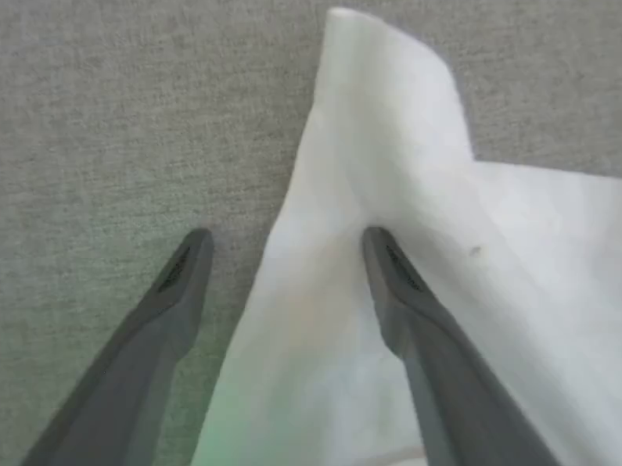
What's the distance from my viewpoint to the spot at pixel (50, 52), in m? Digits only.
0.088

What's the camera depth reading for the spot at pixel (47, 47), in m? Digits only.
0.088

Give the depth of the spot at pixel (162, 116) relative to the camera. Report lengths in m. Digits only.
0.091

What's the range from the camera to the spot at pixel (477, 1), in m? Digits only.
0.097

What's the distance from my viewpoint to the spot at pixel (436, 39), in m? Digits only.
0.097

